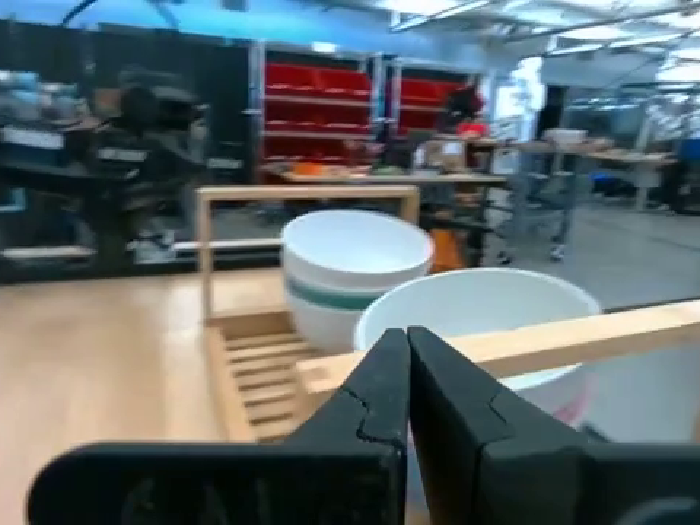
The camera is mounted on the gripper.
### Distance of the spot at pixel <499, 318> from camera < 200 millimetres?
Nope

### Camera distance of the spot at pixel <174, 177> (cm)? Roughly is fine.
57 centimetres

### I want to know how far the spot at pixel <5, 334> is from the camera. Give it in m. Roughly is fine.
0.51 metres

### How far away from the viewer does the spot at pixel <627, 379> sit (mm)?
2064 millimetres

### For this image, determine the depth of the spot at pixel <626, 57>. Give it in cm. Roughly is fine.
477 centimetres

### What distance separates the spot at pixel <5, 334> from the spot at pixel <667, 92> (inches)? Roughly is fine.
231 inches

